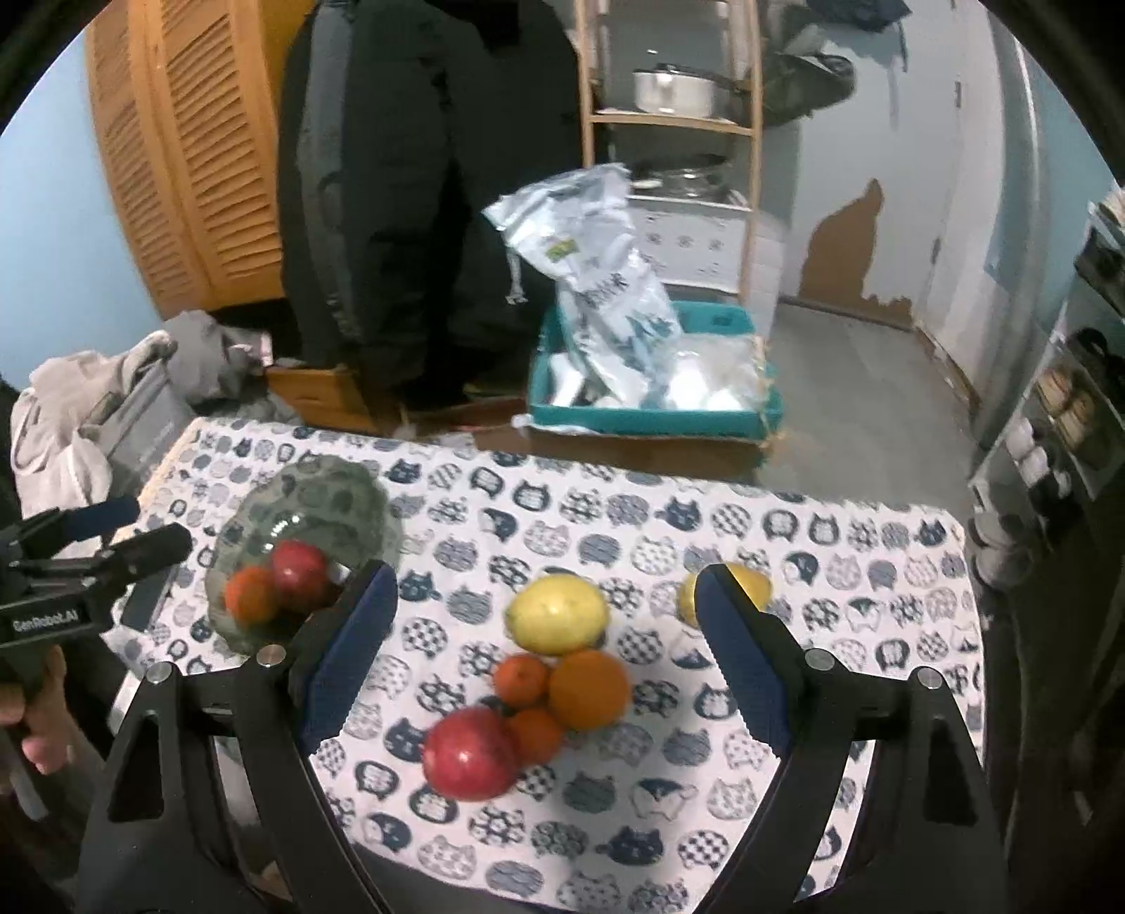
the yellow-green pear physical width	3.2in
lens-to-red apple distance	8.9in
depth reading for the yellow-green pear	12.0in
